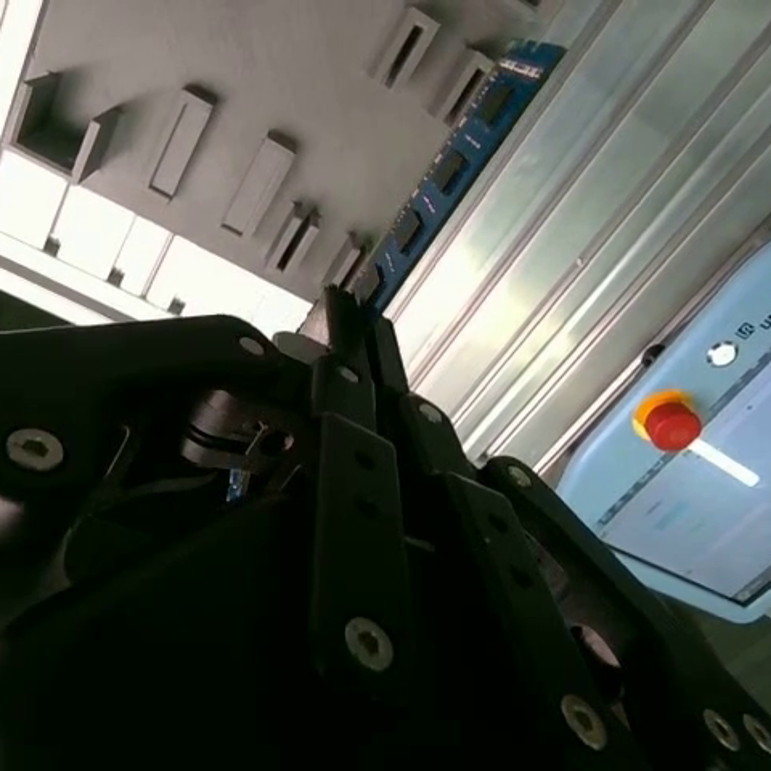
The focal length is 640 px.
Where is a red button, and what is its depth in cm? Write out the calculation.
Position in the image: (672, 424)
Edges: (655, 407), (688, 445)
Apparent span = sqrt((688 - 655)^2 + (445 - 407)^2) = 50 px
Actual span ≈ 2.9 cm
Distance from the camera = focal length * actual span / apparent span = 640 * 2.9 / 50 = 37.1 cm
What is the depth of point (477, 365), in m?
0.413
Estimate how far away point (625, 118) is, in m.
0.335
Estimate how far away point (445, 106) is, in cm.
30.5
